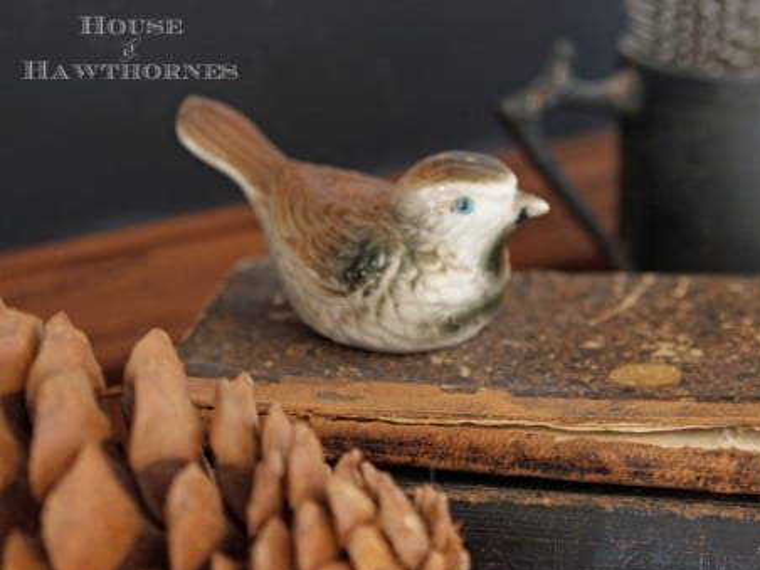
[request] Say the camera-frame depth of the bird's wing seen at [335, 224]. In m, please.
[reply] 0.556 m
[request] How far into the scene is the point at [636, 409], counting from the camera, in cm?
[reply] 52.3 cm
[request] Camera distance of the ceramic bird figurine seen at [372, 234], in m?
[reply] 0.547 m
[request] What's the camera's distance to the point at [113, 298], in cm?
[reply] 69.5 cm
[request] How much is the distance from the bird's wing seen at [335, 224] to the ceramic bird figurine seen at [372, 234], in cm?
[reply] 1.3 cm
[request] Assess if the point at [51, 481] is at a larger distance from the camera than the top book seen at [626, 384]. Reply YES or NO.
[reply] NO
